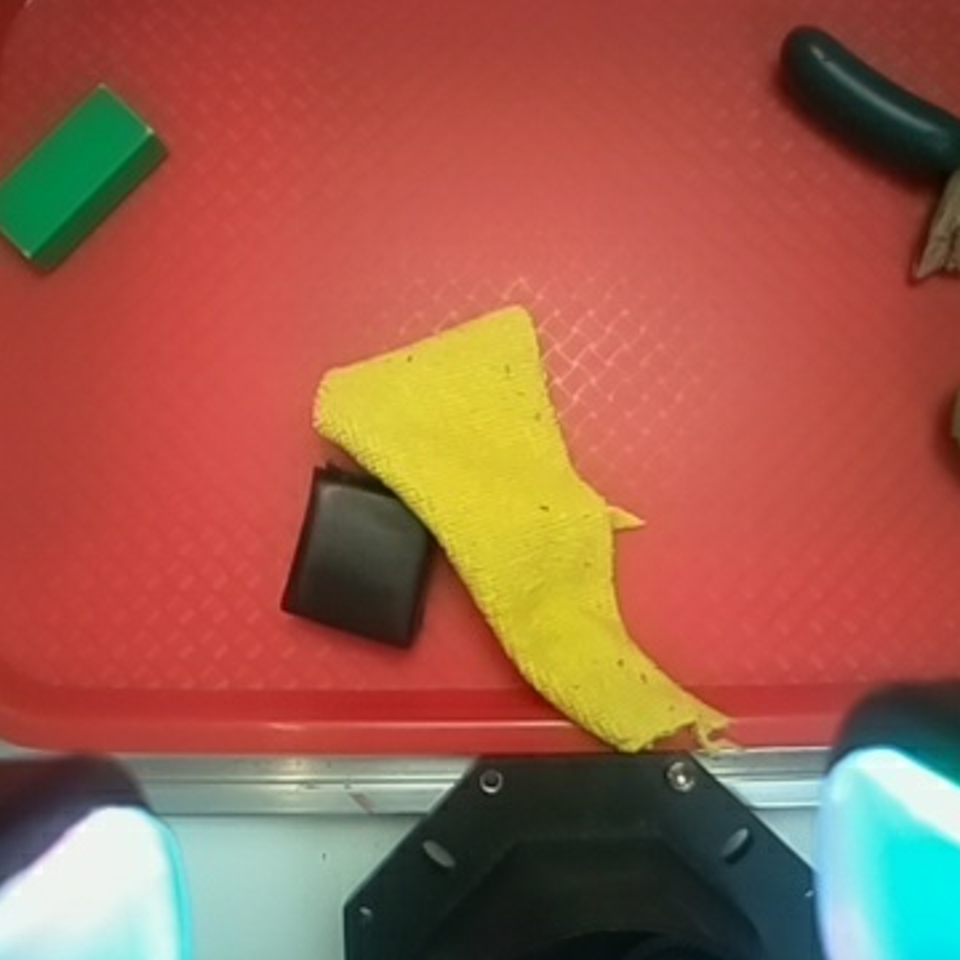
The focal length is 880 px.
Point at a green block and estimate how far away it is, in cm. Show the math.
Pixel: (73, 174)
Edges: (8, 243), (136, 115)
Apparent size = sqrt((136 - 8)^2 + (243 - 115)^2) = 181 px
True size ≈ 6.2 cm
Distance from the camera = focal length * true size / apparent size = 880 * 6.2 / 181 = 30.1 cm
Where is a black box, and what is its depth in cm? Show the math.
Pixel: (361, 556)
Edges: (346, 632), (383, 490)
Apparent size = sqrt((383 - 346)^2 + (632 - 490)^2) = 147 px
True size ≈ 4.6 cm
Distance from the camera = focal length * true size / apparent size = 880 * 4.6 / 147 = 27.5 cm
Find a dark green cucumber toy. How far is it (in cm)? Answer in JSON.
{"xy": [873, 102], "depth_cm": 30.3}
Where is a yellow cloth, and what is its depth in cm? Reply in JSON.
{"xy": [502, 518], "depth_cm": 28.1}
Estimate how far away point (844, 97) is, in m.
0.30
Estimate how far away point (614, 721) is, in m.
0.28
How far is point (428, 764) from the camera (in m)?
0.29
